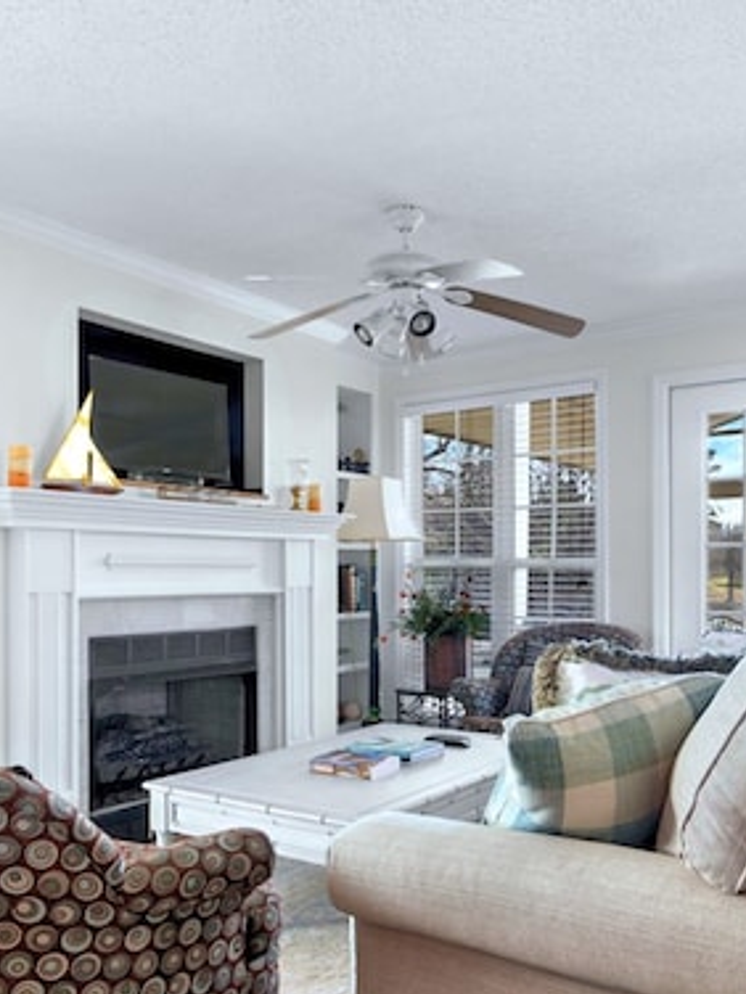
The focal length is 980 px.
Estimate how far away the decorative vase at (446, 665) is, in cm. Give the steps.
Edge pixels: (446, 634), (446, 694)
Physical span ≈ 32.9 cm
Span in the image = 694 - 634 = 60 px
Distance = focal length × physical span / span in the image = 980 × 32.9 / 60 = 537.4 cm
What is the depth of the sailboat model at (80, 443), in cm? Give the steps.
Edge pixels: (91, 391), (91, 490)
Physical span ≈ 35.6 cm
Span in the image = 490 - 391 = 99 px
Distance = focal length × physical span / span in the image = 980 × 35.6 / 99 = 352.4 cm
